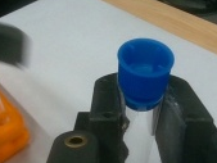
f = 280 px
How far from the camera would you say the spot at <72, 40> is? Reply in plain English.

The z-distance from the camera to the spot at <72, 40> is 18 inches.

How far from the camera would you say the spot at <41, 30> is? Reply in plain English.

The z-distance from the camera to the spot at <41, 30> is 20 inches.

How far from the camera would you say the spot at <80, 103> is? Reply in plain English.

The z-distance from the camera to the spot at <80, 103> is 14 inches.

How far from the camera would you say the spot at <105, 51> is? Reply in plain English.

The z-distance from the camera to the spot at <105, 51> is 17 inches.

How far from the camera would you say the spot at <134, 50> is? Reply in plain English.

The z-distance from the camera to the spot at <134, 50> is 3 inches.

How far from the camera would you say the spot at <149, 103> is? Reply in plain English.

The z-distance from the camera to the spot at <149, 103> is 3 inches.

